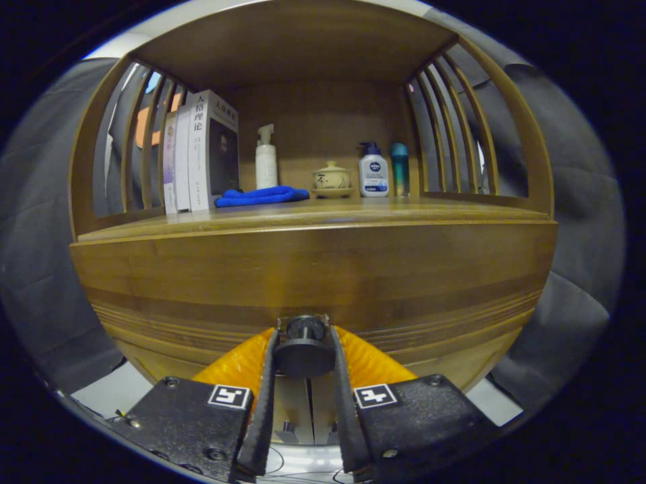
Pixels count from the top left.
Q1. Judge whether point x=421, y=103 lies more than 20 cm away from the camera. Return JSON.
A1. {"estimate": true}

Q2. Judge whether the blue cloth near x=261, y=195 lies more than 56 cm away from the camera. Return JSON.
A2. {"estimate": false}

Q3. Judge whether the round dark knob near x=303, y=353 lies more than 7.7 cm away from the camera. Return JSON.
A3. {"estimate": true}

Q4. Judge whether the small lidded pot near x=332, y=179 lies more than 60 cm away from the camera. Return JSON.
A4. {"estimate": false}

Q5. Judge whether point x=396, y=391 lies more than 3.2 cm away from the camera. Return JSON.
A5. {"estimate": true}

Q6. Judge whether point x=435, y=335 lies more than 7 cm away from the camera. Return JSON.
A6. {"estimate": true}

